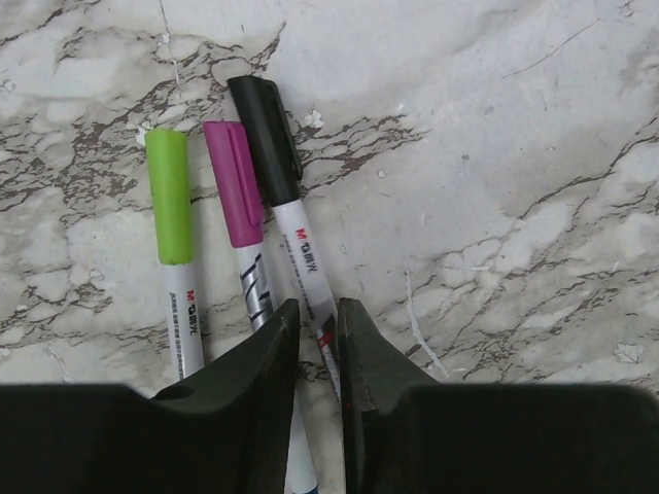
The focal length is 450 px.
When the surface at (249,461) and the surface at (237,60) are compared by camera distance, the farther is the surface at (237,60).
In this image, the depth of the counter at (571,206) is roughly 6.2 in.
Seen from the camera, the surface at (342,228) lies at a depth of 6.1 in.
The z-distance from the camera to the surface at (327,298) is 5.9 in.
